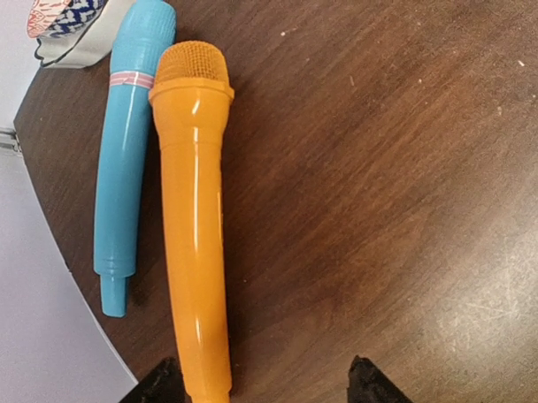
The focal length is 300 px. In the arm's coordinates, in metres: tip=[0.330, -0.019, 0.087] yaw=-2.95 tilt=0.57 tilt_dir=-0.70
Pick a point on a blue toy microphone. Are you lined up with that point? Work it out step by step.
Blue toy microphone: pixel (147, 31)
Where the gripper would land: (316, 314)
Gap right in the picture ≈ -0.097 m
Gap up in the picture ≈ 0.177 m
Picture right, in the arm's axes = (cos(yaw), sin(yaw)) = (cos(-2.95), sin(-2.95)) = (-0.982, -0.190)
Picture up, in the arm's axes = (-sin(yaw), cos(yaw)) = (0.190, -0.982)
Move = gap right * picture right + gap up * picture up = -0.097 * (-0.982, -0.190) + 0.177 * (0.190, -0.982) = (0.129, -0.155) m
Target = tip + move = (0.330, -0.019) + (0.129, -0.155) = (0.459, -0.174) m
Distance to move = sqrt(0.129^2 + (-0.155)^2) = 0.202 m
Lined up (within 0.02 m)? 0.202 >= 0.02, so no
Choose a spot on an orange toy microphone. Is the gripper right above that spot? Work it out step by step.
Orange toy microphone: pixel (190, 96)
Where the gripper would land: (316, 314)
Gap right in the picture ≈ -0.056 m
Gap up in the picture ≈ 0.118 m
Picture right, in the arm's axes = (cos(yaw), sin(yaw)) = (cos(-2.95), sin(-2.95)) = (-0.982, -0.190)
Picture up, in the arm's axes = (-sin(yaw), cos(yaw)) = (0.190, -0.982)
Move = gap right * picture right + gap up * picture up = -0.056 * (-0.982, -0.190) + 0.118 * (0.190, -0.982) = (0.077, -0.105) m
Target = tip + move = (0.330, -0.019) + (0.077, -0.105) = (0.407, -0.124) m
Distance to move = sqrt(0.077^2 + (-0.105)^2) = 0.130 m
Lined up (within 0.02 m)? 0.130 >= 0.02, so no
